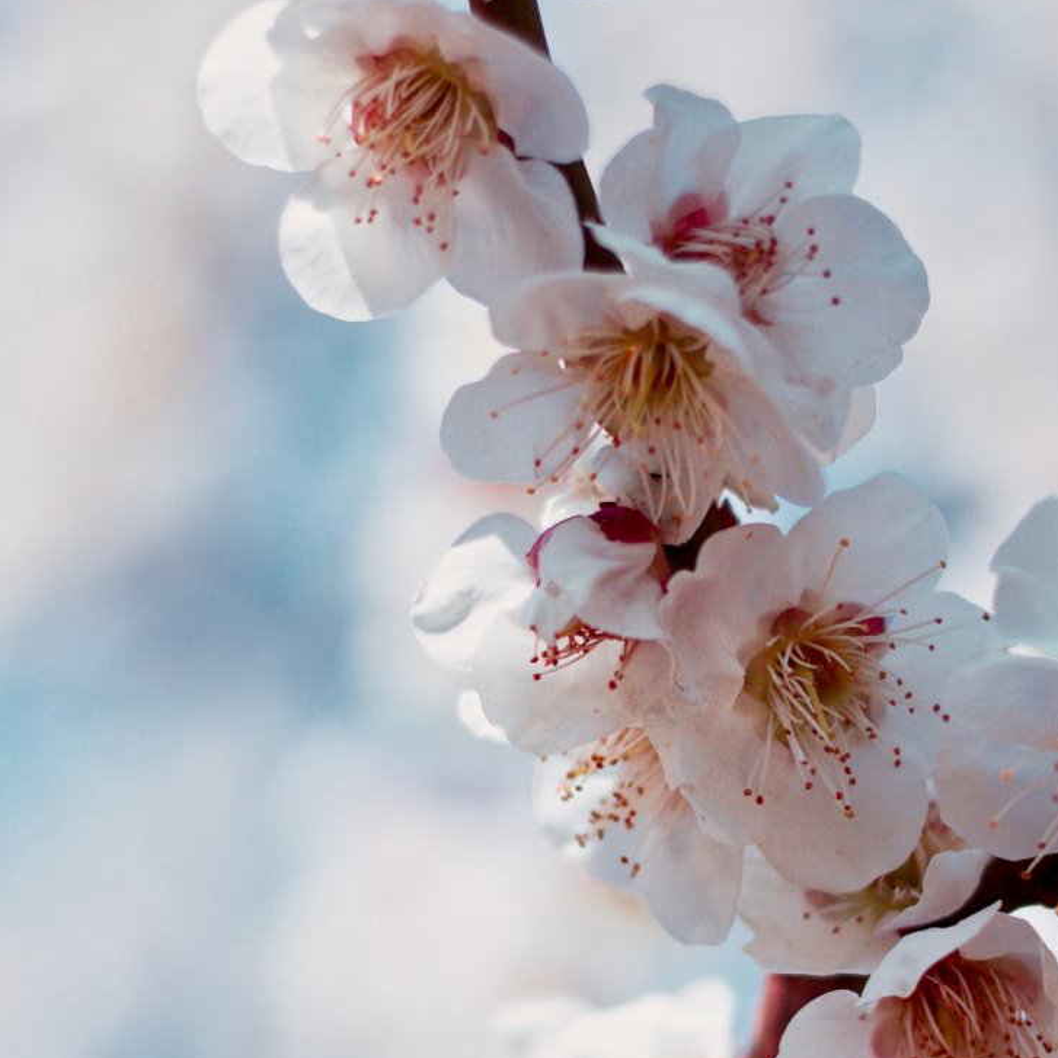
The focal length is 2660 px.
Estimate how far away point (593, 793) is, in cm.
20.9
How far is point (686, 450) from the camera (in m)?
0.182
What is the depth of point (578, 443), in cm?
18.6
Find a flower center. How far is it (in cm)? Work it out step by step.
Location: (820, 686)
Edges: (814, 783), (824, 606)
Apparent span = √((824 - 814)² + (783 - 606)²) = 177 px
Real span ≈ 1.3 cm
Distance = focal length · real span / apparent span = 2660 · 1.3 / 177 = 19.5 cm
